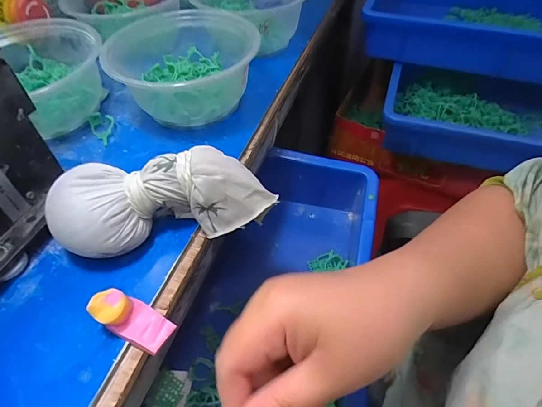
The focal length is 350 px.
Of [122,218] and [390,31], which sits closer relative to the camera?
[122,218]

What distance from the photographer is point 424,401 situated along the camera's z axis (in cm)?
25.9

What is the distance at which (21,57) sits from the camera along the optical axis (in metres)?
0.34

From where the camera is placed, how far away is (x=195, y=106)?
308mm

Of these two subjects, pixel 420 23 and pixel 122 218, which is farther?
pixel 420 23

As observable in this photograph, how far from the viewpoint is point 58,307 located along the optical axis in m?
0.22

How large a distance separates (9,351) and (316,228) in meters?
0.31

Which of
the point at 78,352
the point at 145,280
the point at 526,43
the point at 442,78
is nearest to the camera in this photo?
the point at 78,352

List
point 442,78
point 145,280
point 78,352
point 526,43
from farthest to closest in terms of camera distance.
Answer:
point 442,78 > point 526,43 > point 145,280 > point 78,352

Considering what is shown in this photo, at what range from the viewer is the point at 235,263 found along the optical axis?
38.2 cm

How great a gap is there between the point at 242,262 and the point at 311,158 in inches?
5.40

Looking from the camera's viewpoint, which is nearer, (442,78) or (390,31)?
(390,31)

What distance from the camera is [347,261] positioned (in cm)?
38.7

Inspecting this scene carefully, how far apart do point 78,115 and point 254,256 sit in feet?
0.72

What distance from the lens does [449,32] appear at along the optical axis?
20.30 inches

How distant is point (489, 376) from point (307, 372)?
99 mm

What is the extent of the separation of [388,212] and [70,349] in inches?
25.07

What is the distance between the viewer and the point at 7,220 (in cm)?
23.5

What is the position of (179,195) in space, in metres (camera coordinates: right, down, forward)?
(-0.061, -0.005, 0.234)

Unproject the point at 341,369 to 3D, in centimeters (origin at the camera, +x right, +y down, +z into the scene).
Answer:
(3.3, 7.8, 16.4)

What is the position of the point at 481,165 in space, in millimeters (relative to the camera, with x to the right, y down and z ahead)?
(318, -58, 533)

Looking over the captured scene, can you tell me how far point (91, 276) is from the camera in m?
0.23

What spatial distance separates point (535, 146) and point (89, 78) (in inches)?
21.25
